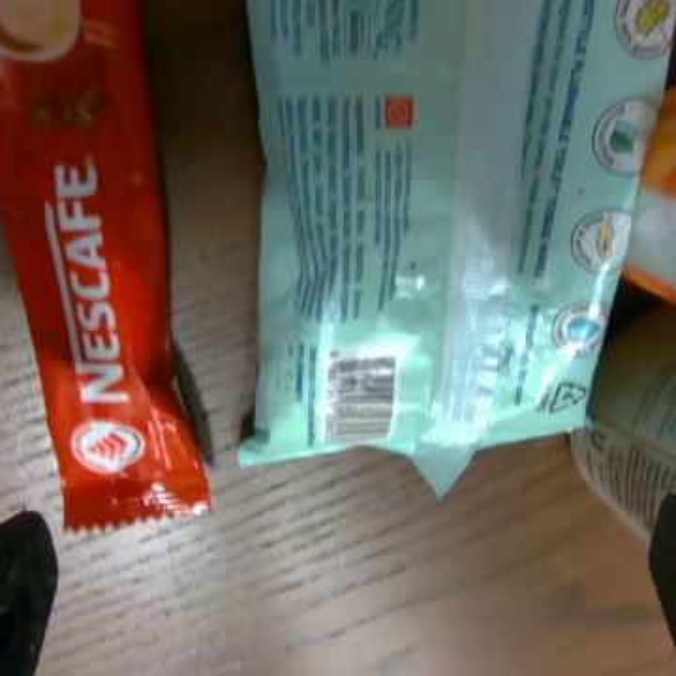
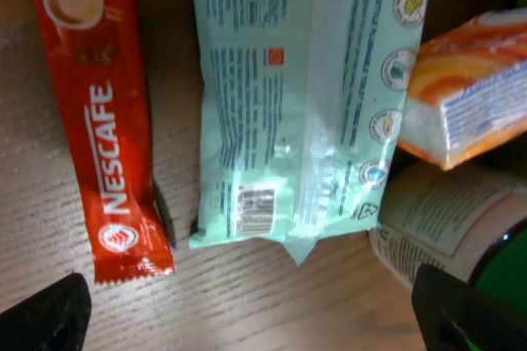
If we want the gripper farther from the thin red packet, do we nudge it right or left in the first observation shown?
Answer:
right
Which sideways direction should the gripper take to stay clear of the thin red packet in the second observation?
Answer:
right
